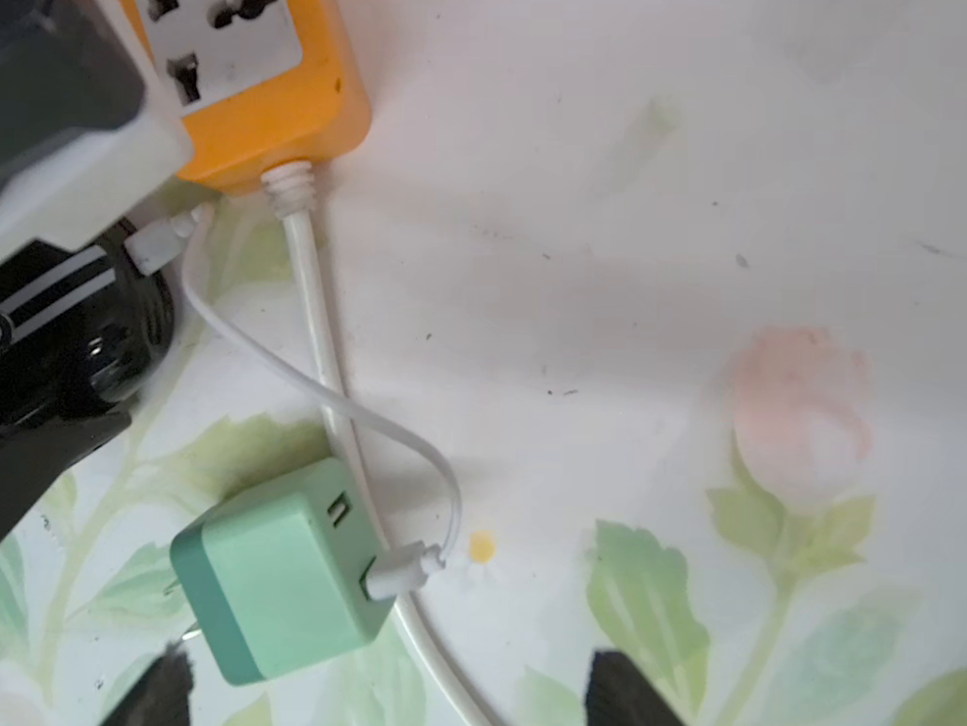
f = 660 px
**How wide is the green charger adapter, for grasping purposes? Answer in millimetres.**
~49 millimetres

